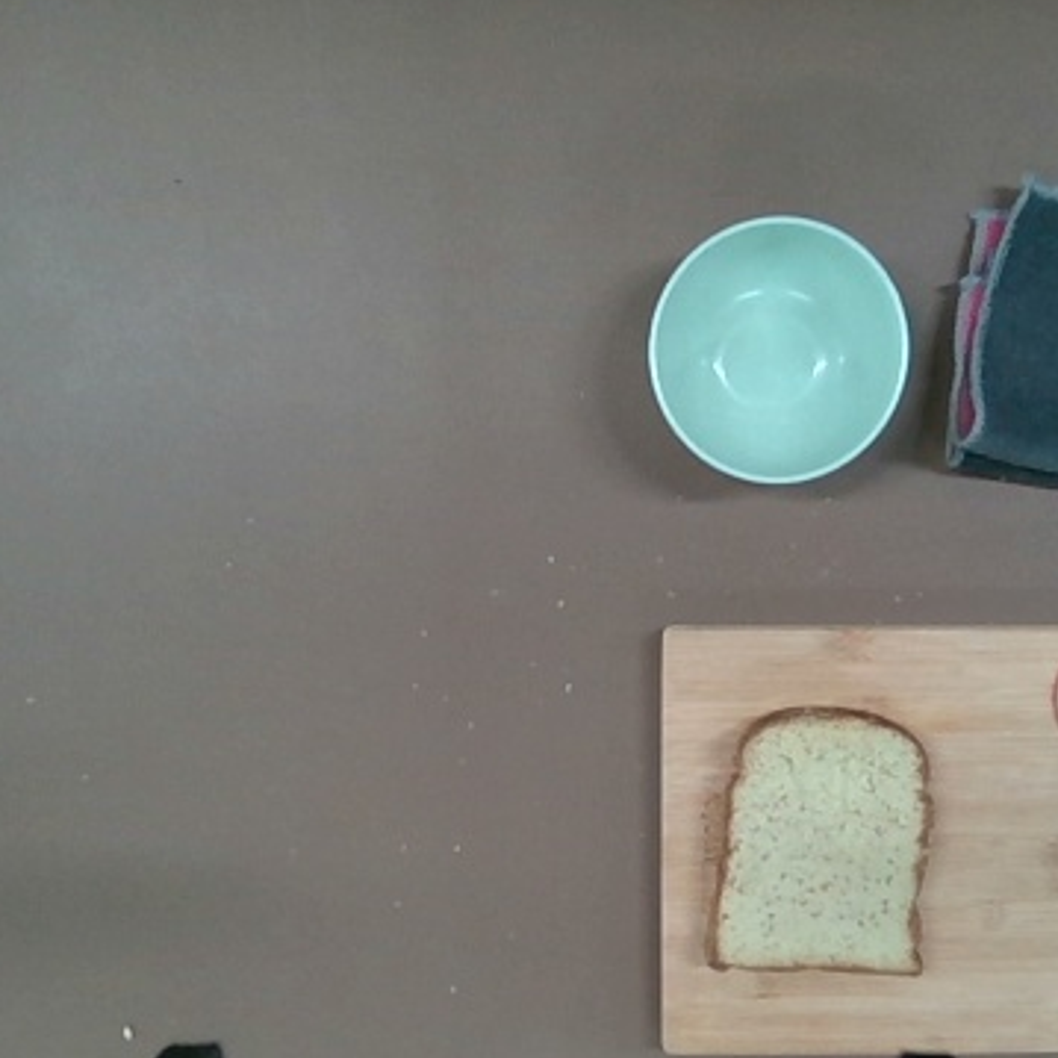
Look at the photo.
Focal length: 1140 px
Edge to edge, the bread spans 10 cm.
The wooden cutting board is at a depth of 62 cm.
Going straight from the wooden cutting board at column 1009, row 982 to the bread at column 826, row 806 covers 15 cm.
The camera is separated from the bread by 58 cm.
